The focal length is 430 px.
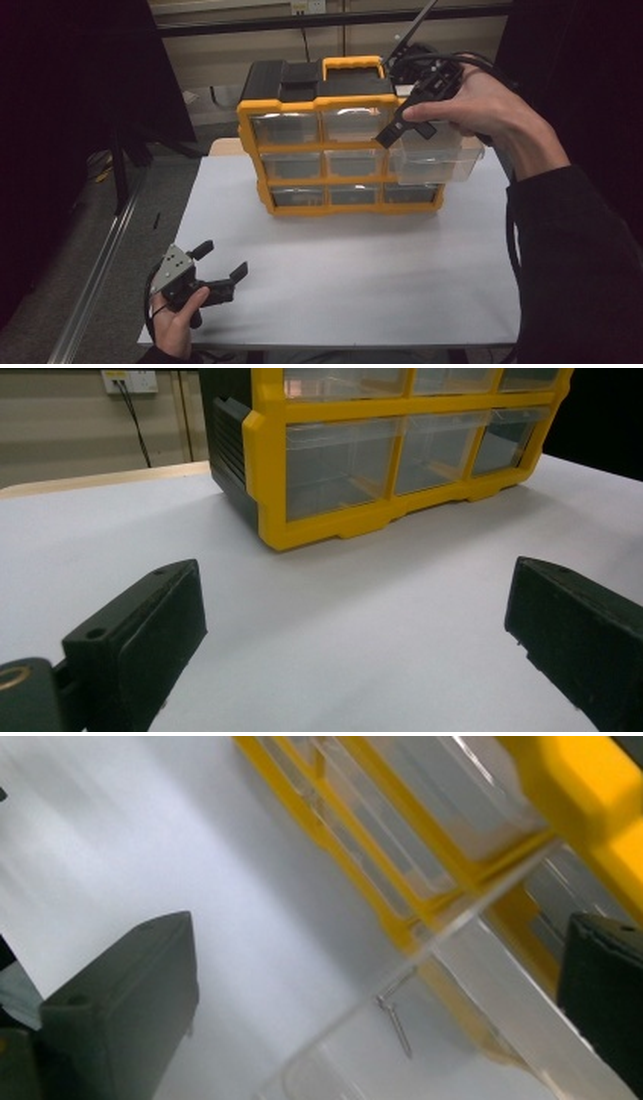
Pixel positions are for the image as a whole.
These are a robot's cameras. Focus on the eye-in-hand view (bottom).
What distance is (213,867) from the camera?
1.368ft

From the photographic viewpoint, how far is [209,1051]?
1.291 feet

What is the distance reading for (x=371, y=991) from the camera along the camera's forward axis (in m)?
0.403

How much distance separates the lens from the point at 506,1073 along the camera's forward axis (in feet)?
1.290

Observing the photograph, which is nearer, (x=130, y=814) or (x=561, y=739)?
(x=561, y=739)

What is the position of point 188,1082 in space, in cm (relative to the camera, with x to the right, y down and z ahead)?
(-11.7, 14.5, 38.9)

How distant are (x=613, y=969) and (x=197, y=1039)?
0.369 meters

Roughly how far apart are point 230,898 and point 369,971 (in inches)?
5.85

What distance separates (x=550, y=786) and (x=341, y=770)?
14.1cm

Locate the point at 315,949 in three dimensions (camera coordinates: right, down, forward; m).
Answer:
(-0.005, 0.029, 0.407)

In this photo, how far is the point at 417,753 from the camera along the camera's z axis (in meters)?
0.170

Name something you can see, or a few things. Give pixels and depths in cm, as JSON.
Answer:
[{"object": "drawer", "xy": [434, 1065], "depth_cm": 39.3}]

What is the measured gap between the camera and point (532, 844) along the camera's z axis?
0.500ft

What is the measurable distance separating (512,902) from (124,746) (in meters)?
0.406

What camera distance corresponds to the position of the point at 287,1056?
1.291 ft

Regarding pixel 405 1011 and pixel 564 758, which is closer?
pixel 564 758

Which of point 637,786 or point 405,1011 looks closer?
point 637,786

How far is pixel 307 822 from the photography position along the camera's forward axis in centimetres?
39.8
